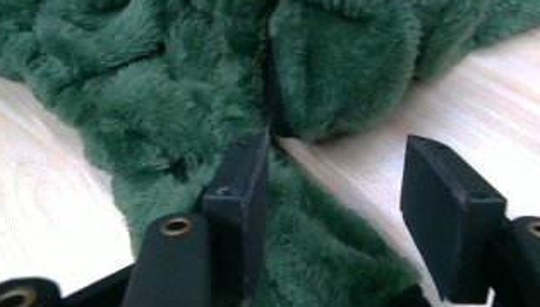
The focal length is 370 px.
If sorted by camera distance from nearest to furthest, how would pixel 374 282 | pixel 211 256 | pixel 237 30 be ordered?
pixel 211 256
pixel 374 282
pixel 237 30

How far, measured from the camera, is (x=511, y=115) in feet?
0.428

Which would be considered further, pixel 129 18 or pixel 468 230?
pixel 129 18

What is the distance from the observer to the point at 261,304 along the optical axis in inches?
4.35

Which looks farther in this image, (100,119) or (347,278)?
(100,119)

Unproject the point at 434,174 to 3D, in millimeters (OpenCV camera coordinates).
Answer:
(34, 4, 75)

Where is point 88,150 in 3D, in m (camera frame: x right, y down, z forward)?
(-0.063, -0.001, 0.136)

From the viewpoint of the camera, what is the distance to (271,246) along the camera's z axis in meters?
0.117

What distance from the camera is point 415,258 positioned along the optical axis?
4.72 inches

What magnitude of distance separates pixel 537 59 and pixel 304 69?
96 mm

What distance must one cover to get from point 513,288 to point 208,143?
93mm

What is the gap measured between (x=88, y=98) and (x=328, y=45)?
9.0 cm

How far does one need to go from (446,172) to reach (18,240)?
0.156 m

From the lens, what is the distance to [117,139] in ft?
0.437

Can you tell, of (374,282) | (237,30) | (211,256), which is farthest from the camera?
(237,30)

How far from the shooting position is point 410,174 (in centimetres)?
8.7

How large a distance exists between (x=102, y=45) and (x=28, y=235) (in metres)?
0.078

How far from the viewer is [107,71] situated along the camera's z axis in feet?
0.470

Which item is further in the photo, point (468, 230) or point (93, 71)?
point (93, 71)

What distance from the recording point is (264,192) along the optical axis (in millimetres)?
88

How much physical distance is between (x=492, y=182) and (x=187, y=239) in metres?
0.108

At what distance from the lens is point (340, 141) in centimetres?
14.1

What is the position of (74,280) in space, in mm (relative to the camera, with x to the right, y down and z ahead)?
(-69, 45, 141)
